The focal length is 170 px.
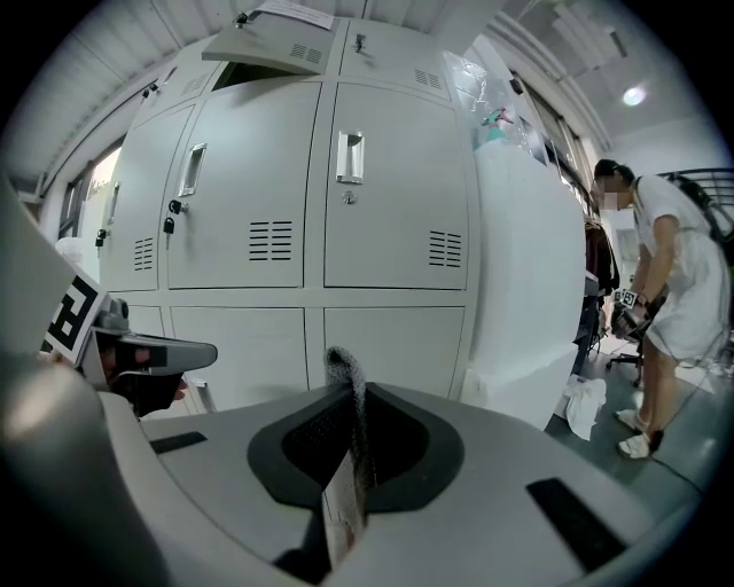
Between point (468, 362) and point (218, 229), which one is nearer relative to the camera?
point (218, 229)

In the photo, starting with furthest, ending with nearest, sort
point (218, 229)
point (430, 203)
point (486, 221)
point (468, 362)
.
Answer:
point (468, 362), point (486, 221), point (430, 203), point (218, 229)

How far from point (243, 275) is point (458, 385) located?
454 millimetres

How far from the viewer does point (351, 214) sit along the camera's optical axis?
0.247m

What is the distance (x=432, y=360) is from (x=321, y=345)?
20.4 cm

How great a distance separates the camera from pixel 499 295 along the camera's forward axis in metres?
0.286

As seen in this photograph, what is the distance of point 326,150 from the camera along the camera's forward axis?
0.740 feet

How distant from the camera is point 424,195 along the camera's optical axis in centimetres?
26.3

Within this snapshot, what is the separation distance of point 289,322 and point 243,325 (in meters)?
0.076

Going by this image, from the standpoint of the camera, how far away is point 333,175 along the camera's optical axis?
234 mm

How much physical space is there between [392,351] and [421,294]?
10.9cm

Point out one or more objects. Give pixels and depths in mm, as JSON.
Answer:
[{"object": "thin grey cloth", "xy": [343, 374], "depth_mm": 103}]

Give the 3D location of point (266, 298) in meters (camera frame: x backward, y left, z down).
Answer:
(-0.238, 0.148, 0.007)

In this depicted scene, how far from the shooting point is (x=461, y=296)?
0.296 m

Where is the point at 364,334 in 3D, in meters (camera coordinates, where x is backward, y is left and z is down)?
(-0.272, 0.003, 0.064)

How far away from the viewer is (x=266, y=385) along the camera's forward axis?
0.252 metres

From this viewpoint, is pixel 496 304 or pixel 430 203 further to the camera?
pixel 496 304

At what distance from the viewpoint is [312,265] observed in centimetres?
24.6
